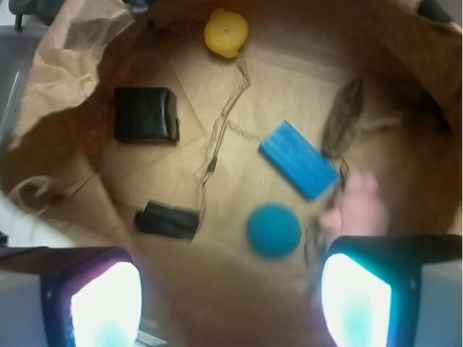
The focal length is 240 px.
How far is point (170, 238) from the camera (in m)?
0.206
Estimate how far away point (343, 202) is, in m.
0.173
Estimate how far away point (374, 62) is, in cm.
18.6
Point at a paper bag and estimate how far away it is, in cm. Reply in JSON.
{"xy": [65, 65], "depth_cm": 11.1}
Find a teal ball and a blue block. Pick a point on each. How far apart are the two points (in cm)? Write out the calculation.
Teal ball: pixel (273, 230), depth ≈ 18.5 cm
Blue block: pixel (298, 160), depth ≈ 18.8 cm
Difference across the image ≈ 5.8 cm
Depth difference = 18.8 − 18.5 = 0.3 cm
Distance = √(difference across the image² + depth difference²) = √(5.8² + 0.3²) = 5.8 cm
